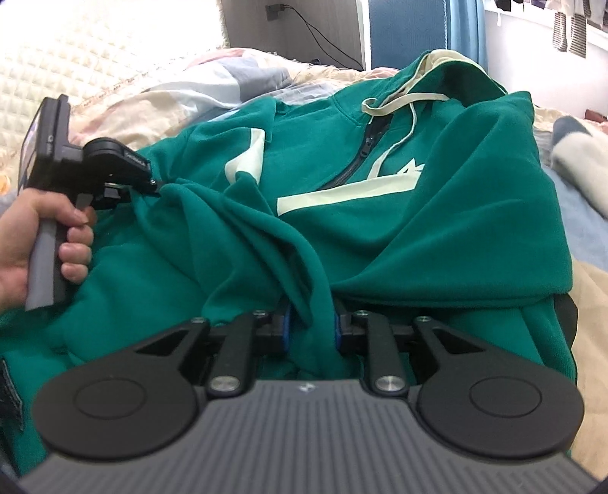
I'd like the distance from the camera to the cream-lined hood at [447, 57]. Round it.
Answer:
34 cm.
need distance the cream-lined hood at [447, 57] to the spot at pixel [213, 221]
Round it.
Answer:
43 cm.
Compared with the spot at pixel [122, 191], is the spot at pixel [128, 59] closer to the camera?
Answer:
No.
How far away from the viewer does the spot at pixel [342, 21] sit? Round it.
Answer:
110 cm.
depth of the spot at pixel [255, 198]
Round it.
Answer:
16 cm.
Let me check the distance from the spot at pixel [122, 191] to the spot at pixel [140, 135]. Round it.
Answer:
28 cm.
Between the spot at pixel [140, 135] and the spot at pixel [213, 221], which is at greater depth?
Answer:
The spot at pixel [140, 135].
